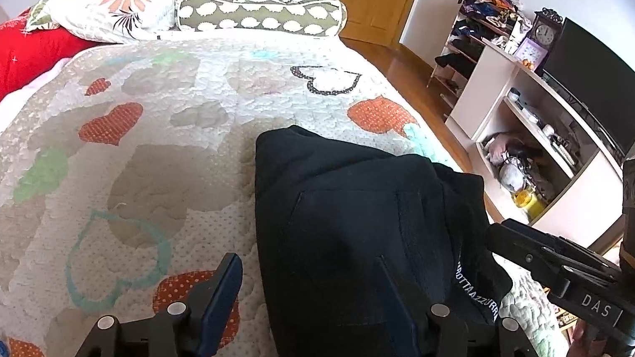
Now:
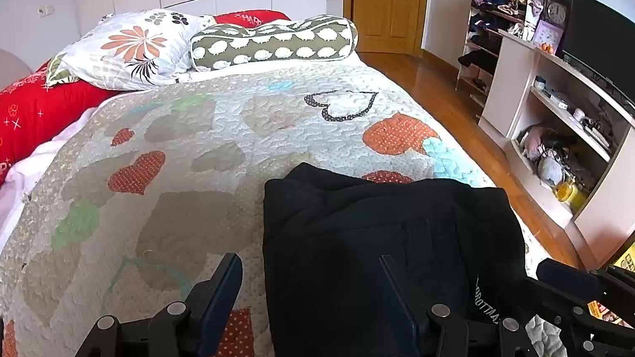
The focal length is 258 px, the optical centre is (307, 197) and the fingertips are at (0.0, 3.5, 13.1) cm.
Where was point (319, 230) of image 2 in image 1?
[315, 186]
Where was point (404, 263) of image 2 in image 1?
[398, 228]
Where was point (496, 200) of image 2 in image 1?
[476, 186]
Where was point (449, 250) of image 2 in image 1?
[436, 222]
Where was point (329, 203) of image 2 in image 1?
[325, 161]
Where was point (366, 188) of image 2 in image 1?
[362, 152]
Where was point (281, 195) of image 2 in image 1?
[274, 148]
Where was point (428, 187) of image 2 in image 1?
[419, 161]
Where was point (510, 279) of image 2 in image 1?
[488, 257]
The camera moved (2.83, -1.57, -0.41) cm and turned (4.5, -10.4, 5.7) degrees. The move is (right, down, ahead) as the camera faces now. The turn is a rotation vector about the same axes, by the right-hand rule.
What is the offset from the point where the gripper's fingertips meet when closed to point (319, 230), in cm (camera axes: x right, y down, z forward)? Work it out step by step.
In image 1: (315, 186)
Lens distortion: small
Without the rotation = (315, 186) rotated by (-4.5, 10.4, -5.7) degrees = (362, 203)
Parallax in x = 362 − 319 = 43 px
Pixels from centre = 362 − 307 = 55 px
Depth = (focal length × move right − pixels from centre × move ahead) / parallax = (258 × 2.83 − 55 × (-0.41)) / 43 = (730.14 − (-22.55)) / 43 = 752.69 / 43 = 17.5 cm
Right of the camera = (x − centre x) × depth / focal length = (319 − 307) × 17.5 / 258 = 0.8 cm
Down from the camera = (y − centre y) × depth / focal length = (230 − 197) × 17.5 / 258 = 2.2 cm
Offset = (right, down, depth) − fingertips = (0.8, 2.2, 17.5) − (0.0, 3.5, 13.1) = (0.8, -1.3, 4.4) cm
Between the fingers? no
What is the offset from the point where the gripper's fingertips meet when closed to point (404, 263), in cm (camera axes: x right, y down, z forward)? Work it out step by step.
In image 1: (398, 228)
Lens distortion: small
Without the rotation = (398, 228) rotated by (-4.5, 10.4, -5.7) degrees = (460, 240)
Parallax in x = 460 − 404 = 56 px
Pixels from centre = 460 − 307 = 153 px
Depth = (focal length × move right − pixels from centre × move ahead) / parallax = (258 × 2.83 − 153 × (-0.41)) / 56 = (730.14 − (-62.73)) / 56 = 792.87 / 56 = 14.2 cm
Right of the camera ≈ 5.8 cm
Down from the camera ≈ 3.9 cm
Offset = (right, down, depth) − fingertips = (5.8, 3.9, 14.2) − (0.0, 3.5, 13.1) = (5.8, 0.4, 1.1) cm
Between the fingers? no
